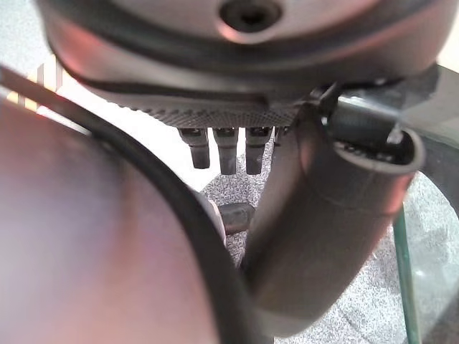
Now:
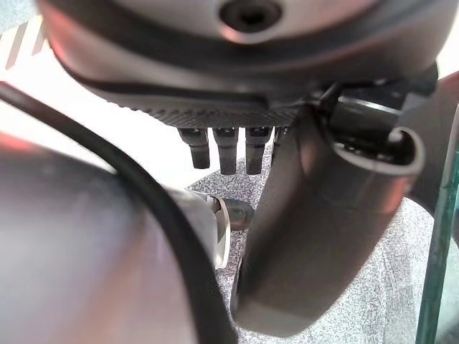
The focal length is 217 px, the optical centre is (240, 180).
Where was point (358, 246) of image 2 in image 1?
on the gripper
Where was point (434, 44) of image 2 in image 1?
on the gripper
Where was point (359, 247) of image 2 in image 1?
on the gripper
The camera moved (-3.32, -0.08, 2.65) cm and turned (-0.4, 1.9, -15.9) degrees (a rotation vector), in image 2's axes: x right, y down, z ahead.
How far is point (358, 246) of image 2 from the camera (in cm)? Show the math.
Same point in image 1: it moves with the camera, so can't triangulate
Depth ≈ 6.9 cm
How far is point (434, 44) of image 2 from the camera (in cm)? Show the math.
Same point in image 1: it moves with the camera, so can't triangulate
Depth ≈ 5.1 cm
